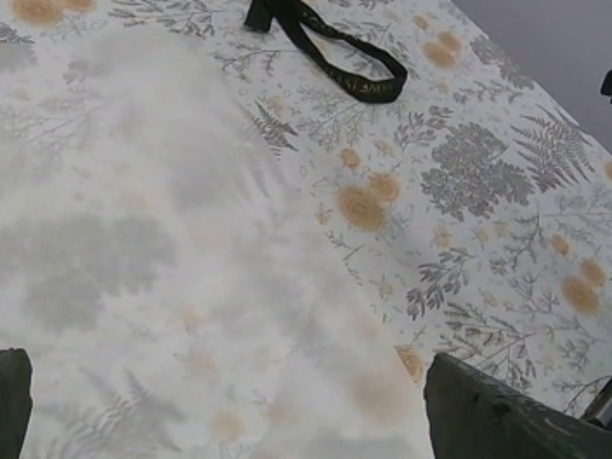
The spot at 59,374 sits 37.6 cm from the camera.
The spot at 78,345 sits 39.3 cm from the camera.
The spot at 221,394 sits 41.5 cm from the camera.
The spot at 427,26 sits 80.0 cm from the camera.
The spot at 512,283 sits 60.0 cm from the camera.
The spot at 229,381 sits 42.3 cm from the camera.
